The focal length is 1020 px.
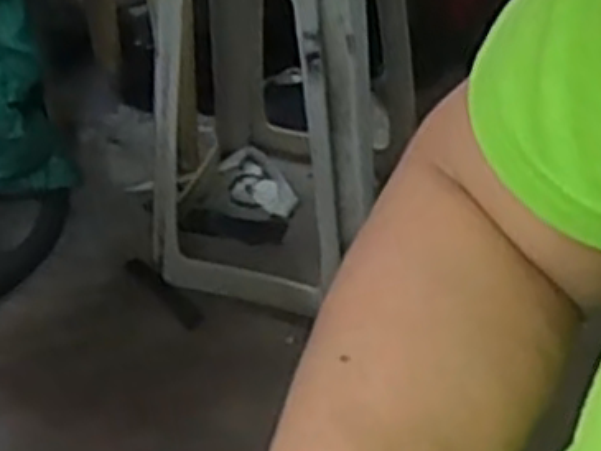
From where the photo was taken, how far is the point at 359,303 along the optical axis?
13.12 inches

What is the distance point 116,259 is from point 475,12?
0.844 metres

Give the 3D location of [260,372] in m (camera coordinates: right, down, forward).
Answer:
(-0.051, 0.189, 1.327)

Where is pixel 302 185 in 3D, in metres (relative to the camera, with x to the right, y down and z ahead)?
(0.003, -0.065, 1.652)

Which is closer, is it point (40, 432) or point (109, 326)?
point (40, 432)

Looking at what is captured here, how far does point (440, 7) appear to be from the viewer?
1869 mm

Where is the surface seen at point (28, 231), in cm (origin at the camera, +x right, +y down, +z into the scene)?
(-42.9, 0.9, 160.4)

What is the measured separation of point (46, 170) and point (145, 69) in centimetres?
36.5

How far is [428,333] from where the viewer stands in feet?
1.051

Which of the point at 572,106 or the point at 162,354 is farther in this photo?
the point at 162,354

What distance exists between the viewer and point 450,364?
12.53 inches

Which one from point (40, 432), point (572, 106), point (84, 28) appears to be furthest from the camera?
point (84, 28)

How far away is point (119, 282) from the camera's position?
1.482 meters

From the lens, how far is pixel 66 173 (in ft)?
5.372

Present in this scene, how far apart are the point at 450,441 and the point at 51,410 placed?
1.081 metres

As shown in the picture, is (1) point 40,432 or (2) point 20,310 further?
(2) point 20,310

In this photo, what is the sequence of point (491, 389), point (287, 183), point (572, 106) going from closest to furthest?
point (572, 106), point (491, 389), point (287, 183)

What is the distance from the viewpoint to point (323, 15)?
118.4 cm

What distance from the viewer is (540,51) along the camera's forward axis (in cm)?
29.6

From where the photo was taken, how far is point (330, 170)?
1.292 meters

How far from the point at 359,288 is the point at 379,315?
1.5 cm

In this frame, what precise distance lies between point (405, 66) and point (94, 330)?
0.593m

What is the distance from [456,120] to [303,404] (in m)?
0.126
